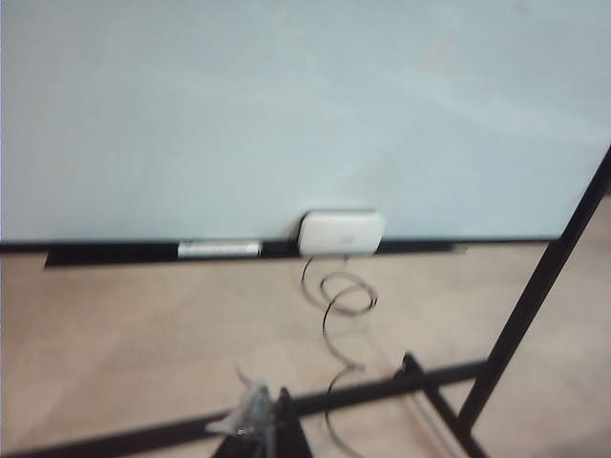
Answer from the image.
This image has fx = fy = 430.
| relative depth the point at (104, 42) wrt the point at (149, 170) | -8cm |
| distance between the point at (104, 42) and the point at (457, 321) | 161cm |
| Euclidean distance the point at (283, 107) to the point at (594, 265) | 260cm |
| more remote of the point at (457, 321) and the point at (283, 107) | the point at (457, 321) |
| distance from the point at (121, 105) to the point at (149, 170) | 8cm |
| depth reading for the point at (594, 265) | 250cm |
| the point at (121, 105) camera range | 45cm |
